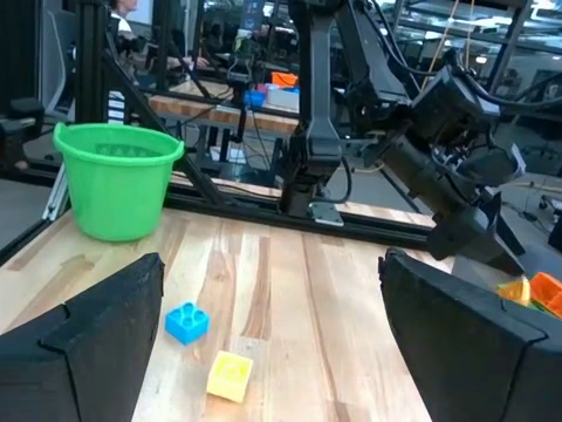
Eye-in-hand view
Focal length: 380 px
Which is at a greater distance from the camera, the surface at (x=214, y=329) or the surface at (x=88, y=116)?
the surface at (x=88, y=116)
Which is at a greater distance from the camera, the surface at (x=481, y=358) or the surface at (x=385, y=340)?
the surface at (x=385, y=340)
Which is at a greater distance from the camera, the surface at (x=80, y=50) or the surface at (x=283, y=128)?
the surface at (x=283, y=128)
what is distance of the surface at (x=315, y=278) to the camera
about 21.0 inches
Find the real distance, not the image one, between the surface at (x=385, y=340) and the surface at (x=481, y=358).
about 15.7 inches
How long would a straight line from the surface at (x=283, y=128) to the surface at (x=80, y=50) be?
about 45.3 inches
